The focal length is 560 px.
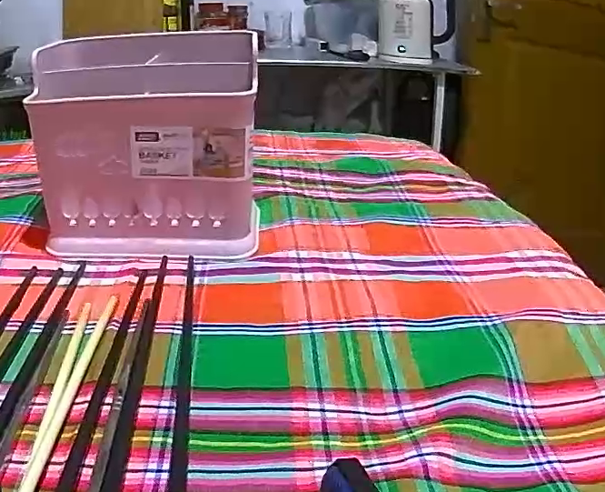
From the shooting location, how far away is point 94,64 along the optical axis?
38.4 cm

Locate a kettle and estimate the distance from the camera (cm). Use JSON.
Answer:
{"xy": [411, 16], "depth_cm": 132.9}

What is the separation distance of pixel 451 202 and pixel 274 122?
4.328ft

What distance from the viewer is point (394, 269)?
0.36m

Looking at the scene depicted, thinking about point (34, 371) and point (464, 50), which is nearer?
point (34, 371)

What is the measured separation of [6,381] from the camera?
23.2cm

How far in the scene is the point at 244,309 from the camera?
304 millimetres

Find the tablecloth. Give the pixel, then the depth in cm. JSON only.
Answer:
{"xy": [433, 371], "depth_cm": 26.3}

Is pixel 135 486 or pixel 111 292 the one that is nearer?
pixel 135 486

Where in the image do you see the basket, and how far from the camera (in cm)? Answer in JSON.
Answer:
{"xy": [147, 144], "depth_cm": 32.8}

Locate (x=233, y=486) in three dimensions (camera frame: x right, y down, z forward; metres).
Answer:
(-0.023, 0.088, 0.190)

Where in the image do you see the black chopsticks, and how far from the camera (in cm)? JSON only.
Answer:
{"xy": [111, 426], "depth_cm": 21.0}

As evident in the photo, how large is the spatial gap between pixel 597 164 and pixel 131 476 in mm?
1928

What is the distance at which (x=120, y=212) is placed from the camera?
1.147 ft

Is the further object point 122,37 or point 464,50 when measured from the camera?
point 464,50

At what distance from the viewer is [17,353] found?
0.831 ft

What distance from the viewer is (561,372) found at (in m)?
0.27

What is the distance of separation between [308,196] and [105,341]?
23.5cm

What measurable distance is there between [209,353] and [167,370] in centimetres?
2.4

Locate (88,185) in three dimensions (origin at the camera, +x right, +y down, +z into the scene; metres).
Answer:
(-0.135, -0.041, 0.340)

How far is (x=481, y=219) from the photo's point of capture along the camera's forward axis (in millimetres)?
433
